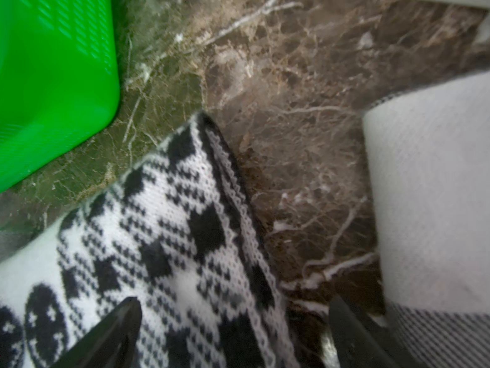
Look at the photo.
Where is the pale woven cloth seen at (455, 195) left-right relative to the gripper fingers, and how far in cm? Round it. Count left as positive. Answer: -8
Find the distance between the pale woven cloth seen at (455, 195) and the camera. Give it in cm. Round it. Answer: 8
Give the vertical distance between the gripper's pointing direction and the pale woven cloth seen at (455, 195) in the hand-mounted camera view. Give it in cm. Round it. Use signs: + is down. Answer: -5
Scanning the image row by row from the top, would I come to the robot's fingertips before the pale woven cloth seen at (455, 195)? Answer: no
